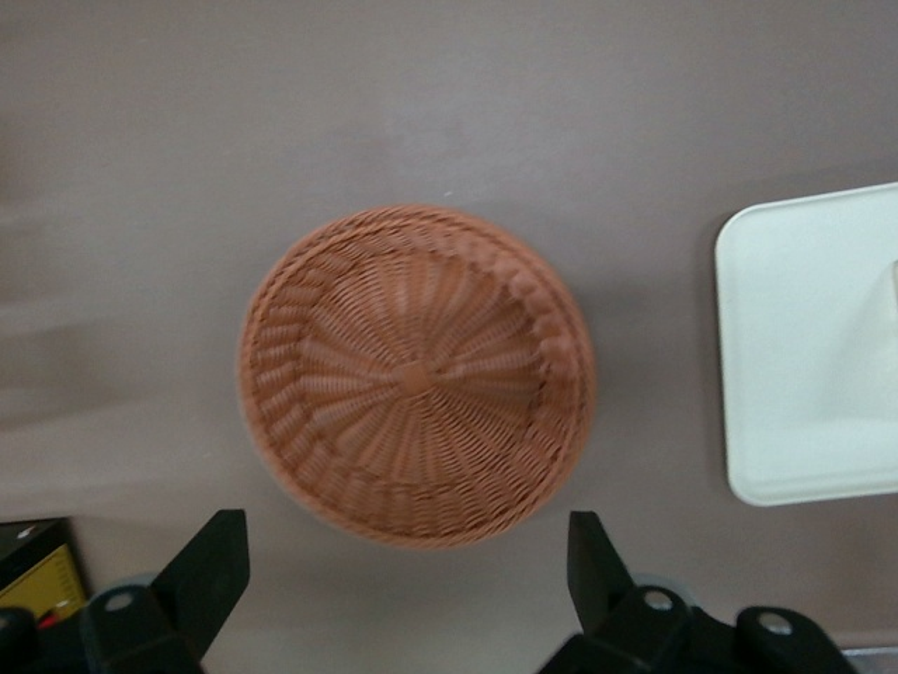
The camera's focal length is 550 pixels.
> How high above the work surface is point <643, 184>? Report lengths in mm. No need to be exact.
0 mm
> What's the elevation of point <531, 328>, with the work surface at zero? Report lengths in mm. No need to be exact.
18 mm
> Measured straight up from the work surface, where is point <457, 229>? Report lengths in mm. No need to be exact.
59 mm
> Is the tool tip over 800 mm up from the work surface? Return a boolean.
False
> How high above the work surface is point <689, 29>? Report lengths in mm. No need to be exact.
0 mm
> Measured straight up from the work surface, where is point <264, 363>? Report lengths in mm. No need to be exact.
43 mm
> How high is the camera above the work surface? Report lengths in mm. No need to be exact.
472 mm
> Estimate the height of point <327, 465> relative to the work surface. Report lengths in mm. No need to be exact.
24 mm
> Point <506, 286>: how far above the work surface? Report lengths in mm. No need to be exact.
20 mm
